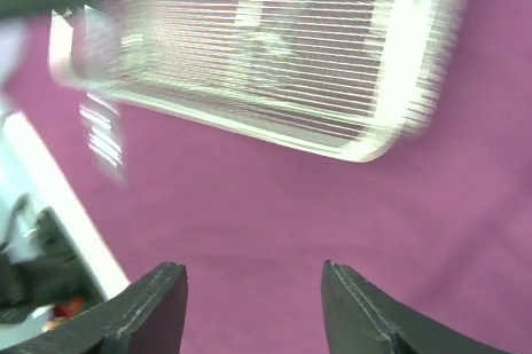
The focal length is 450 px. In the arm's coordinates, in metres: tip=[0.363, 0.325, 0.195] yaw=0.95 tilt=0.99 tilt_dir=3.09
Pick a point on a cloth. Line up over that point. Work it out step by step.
Cloth: pixel (484, 222)
Spot straight below the gripper: (429, 219)
Gap right in the picture ≈ 0.033 m
Gap up in the picture ≈ 0.000 m
Picture right, in the arm's axes = (cos(yaw), sin(yaw)) = (cos(0.95), sin(0.95)) = (0.582, 0.813)
Picture up, in the arm's axes = (-sin(yaw), cos(yaw)) = (-0.813, 0.582)
Move = gap right × picture right + gap up × picture up = 0.033 × (0.582, 0.813) + 0.000 × (-0.813, 0.582) = (0.019, 0.027) m
New position = tip + move = (0.363, 0.325) + (0.019, 0.027) = (0.382, 0.352) m
Length of the move = √(0.019² + 0.027²) = 0.033 m
Lined up before the move (within 0.02 m)? 0.033 ≥ 0.02, so no
